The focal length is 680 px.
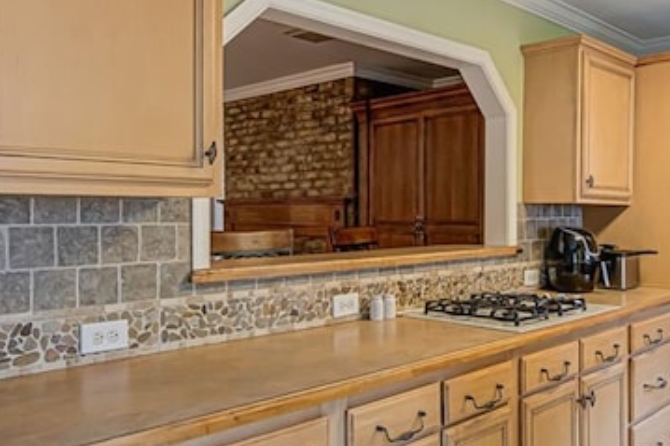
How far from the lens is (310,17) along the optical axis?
2.40m

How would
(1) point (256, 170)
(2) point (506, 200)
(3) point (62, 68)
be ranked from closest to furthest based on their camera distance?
1. (3) point (62, 68)
2. (2) point (506, 200)
3. (1) point (256, 170)

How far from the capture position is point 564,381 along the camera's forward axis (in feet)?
7.94

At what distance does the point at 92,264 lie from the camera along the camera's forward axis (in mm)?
1940

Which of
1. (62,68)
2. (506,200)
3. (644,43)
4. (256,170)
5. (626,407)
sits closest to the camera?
(62,68)

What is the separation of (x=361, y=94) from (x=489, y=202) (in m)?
2.33

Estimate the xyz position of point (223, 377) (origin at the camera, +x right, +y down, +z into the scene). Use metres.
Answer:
(-0.27, 0.39, 1.73)

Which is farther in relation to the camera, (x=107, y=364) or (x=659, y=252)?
(x=659, y=252)

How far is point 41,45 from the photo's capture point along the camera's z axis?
1.52 meters

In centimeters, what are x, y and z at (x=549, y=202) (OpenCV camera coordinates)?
(109, -10, 332)

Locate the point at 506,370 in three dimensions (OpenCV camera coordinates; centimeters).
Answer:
(56, 48, 217)

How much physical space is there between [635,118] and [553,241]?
2.89 feet

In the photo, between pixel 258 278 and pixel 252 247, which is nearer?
pixel 258 278

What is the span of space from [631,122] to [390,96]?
231 centimetres

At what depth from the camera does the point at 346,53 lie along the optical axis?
5.03m

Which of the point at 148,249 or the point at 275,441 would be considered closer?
the point at 275,441

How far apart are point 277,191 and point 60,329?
414 cm

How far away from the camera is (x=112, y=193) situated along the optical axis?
64.6 inches

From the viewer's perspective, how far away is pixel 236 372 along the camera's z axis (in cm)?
179

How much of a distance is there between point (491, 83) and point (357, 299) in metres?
1.32

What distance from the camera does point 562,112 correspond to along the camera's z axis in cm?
324

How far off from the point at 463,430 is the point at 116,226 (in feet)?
3.85

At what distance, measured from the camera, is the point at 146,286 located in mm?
2035
